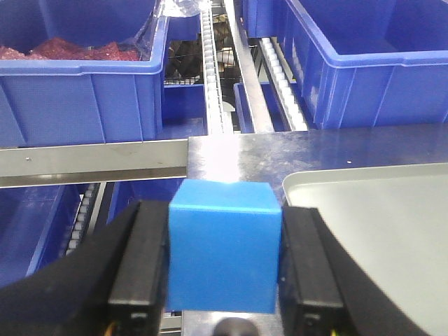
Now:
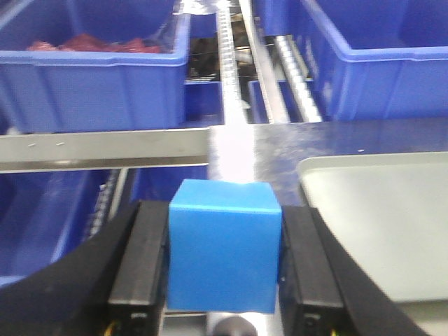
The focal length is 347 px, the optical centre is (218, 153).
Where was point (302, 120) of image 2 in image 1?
[288, 129]
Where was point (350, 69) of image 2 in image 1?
[337, 75]
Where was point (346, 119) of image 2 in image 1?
[333, 127]
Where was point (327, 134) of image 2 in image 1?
[314, 144]
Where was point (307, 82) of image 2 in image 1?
[293, 87]
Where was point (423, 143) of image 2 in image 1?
[414, 153]
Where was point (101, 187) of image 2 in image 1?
[80, 197]
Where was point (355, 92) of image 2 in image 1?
[342, 100]
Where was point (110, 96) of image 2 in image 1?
[80, 106]
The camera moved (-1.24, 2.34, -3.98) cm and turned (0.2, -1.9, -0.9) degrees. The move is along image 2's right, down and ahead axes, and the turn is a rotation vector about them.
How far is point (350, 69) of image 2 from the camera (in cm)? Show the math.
Match in image 1: (337, 75)
Lens distortion: small
Without the rotation = (337, 75) rotated by (-0.2, 1.9, 0.9) degrees = (351, 77)
Shift in y = 77 − 69 = 8 px, too small to triangulate
Estimated depth ≈ 60.4 cm
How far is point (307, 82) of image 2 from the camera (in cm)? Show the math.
Match in image 1: (293, 87)
Lens distortion: small
Without the rotation = (293, 87) rotated by (-0.2, 1.9, 0.9) degrees = (306, 89)
Shift in y = 89 − 82 = 7 px, too small to triangulate
Estimated depth ≈ 83.1 cm
